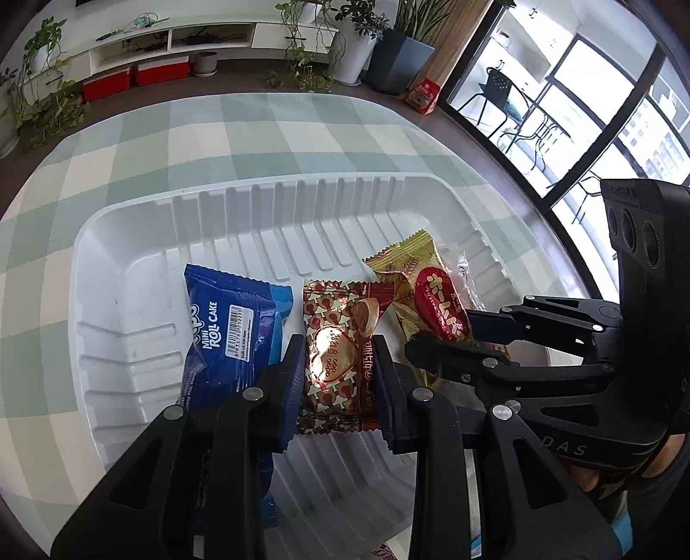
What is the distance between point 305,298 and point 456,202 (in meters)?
0.18

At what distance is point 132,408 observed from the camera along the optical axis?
3.72 inches

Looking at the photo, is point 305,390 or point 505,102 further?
point 505,102

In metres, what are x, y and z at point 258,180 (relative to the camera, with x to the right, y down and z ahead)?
(-0.050, -0.062, 0.157)

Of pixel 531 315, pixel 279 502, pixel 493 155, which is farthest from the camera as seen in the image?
pixel 493 155

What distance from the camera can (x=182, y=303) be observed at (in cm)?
13.7

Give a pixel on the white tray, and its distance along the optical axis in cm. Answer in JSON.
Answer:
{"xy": [130, 224], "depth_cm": 12.4}

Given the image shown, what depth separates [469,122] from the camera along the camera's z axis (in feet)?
6.76

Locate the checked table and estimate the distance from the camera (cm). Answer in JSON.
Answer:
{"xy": [215, 129], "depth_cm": 21.7}

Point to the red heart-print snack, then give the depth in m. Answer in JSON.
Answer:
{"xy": [340, 353], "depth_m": 0.119}

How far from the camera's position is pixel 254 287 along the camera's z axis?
0.13m

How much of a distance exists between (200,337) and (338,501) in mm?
114

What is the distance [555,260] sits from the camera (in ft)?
4.90

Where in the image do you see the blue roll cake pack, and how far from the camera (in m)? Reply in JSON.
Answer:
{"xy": [229, 327], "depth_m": 0.117}

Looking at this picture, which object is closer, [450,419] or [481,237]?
[450,419]

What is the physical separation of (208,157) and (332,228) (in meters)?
0.13

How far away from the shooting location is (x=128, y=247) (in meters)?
0.13

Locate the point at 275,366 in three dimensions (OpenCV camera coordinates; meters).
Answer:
(-0.023, 0.033, 0.094)

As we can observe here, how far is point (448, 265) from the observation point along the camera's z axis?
180 mm

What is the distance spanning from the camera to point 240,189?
0.497 ft

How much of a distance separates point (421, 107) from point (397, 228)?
7.348ft
